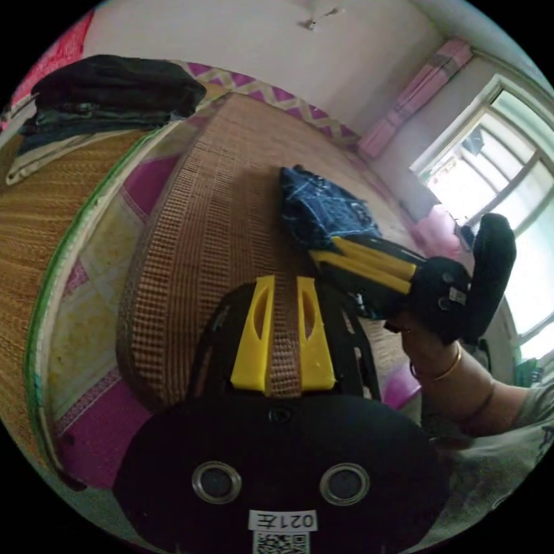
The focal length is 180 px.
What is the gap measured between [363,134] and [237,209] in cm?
216.4

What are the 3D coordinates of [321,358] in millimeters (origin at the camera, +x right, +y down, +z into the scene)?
(18, 33, 69)

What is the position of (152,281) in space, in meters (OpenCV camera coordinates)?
(-0.125, 0.005, 0.160)

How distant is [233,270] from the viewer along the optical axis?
21.7 cm

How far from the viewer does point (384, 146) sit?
136.2 centimetres

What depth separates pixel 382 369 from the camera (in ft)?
0.83

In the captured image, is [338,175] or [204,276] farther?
[338,175]

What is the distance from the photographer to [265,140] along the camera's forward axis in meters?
0.52

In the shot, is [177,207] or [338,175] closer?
[177,207]

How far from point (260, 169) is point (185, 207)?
0.23 m

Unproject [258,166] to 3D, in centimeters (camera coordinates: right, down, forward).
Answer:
(-4.6, -26.3, 38.7)

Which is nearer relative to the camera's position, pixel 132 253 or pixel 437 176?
pixel 132 253

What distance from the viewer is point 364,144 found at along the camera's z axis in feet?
4.67

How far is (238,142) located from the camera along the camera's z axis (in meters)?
0.41

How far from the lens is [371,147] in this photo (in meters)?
1.41

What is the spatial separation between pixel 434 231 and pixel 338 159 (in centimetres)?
71.5

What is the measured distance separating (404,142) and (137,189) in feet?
6.82

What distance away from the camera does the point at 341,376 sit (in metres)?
0.06

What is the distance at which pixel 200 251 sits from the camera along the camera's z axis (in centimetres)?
20.7

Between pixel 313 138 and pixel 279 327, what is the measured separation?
1.22 metres

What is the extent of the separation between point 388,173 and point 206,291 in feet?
6.35

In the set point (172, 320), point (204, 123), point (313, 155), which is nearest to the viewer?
point (172, 320)

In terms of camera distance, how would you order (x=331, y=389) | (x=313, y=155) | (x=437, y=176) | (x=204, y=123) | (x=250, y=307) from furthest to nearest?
(x=437, y=176)
(x=313, y=155)
(x=204, y=123)
(x=250, y=307)
(x=331, y=389)
